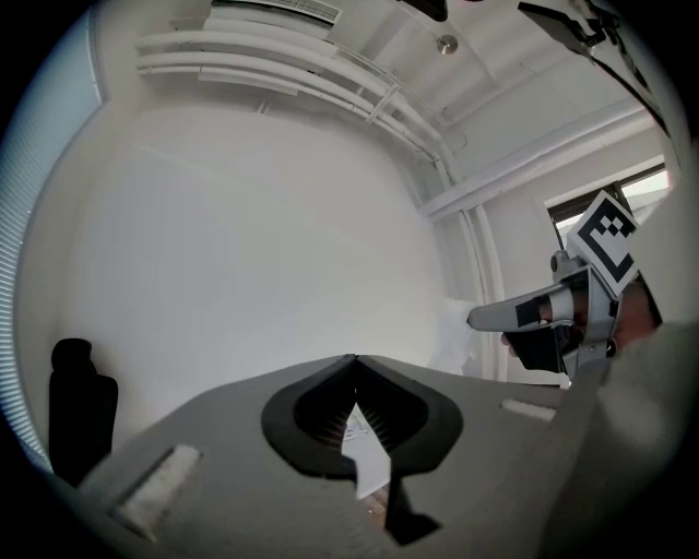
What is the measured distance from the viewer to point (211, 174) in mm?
633

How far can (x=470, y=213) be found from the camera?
4.426 ft

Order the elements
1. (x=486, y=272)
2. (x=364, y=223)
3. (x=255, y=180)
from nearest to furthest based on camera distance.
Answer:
(x=255, y=180) → (x=364, y=223) → (x=486, y=272)

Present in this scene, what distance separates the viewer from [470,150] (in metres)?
1.264

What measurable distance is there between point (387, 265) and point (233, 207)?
97.3 cm

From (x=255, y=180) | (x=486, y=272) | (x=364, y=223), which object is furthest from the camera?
(x=486, y=272)

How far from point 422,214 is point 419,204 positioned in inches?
4.97

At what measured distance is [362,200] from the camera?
1.129 metres

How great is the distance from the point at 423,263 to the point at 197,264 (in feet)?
4.951

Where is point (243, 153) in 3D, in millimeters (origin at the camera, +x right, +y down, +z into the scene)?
(-640, -732, 739)

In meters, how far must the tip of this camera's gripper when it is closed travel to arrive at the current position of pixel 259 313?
0.695

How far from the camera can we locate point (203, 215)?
1.958 ft

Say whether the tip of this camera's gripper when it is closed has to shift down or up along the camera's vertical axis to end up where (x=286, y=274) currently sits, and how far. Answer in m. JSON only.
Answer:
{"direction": "up", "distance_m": 0.062}

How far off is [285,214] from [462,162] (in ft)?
6.108

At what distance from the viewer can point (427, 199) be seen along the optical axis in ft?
5.572

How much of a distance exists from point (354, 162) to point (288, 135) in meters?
0.547

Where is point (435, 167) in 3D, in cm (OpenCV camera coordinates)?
(97.6, -126.2, 158.4)

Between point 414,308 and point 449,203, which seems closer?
point 414,308

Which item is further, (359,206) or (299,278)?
(359,206)

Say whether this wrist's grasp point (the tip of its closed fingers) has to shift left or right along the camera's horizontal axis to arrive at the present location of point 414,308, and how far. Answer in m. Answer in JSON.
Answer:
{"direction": "right", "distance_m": 0.466}

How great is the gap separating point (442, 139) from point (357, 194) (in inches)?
54.65

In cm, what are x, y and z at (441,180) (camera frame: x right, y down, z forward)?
(97.2, -102.6, 148.9)

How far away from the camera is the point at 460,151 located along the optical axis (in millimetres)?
1351

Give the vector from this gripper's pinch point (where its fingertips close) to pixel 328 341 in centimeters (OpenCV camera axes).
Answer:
(-12.2, 27.4, 68.3)

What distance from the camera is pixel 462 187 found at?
113.4 cm

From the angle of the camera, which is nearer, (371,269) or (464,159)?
(371,269)

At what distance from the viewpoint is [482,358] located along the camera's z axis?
1.178 metres
